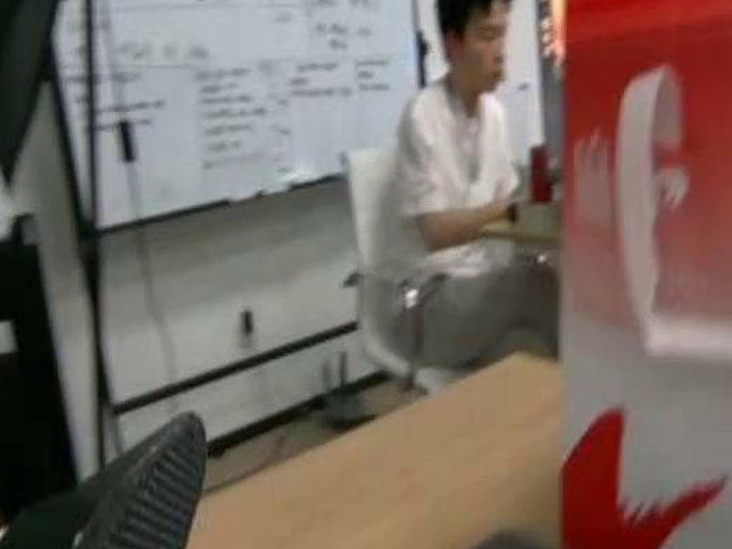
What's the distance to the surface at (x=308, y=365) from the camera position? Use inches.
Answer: 112.6 inches.
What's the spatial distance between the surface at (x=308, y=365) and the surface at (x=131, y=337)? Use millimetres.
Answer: 728 millimetres.
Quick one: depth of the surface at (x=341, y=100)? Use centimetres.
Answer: 267.9 centimetres.
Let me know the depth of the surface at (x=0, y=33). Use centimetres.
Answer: 101.5 centimetres.
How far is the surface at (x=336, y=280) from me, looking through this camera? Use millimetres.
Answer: 2893 millimetres.
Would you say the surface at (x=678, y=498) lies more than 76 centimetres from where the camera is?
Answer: No.
